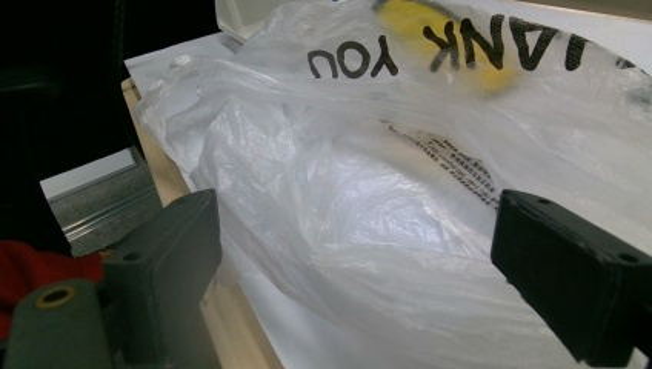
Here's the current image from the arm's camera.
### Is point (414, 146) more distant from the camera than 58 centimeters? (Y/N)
N.

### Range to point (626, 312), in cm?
Roughly 6.0 centimeters.

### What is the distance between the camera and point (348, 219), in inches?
Roughly 8.1 inches.

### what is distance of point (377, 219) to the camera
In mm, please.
Roughly 200 millimeters.

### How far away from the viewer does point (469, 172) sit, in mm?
Roughly 220 millimeters.

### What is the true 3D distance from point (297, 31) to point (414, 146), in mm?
Roughly 122 millimeters.

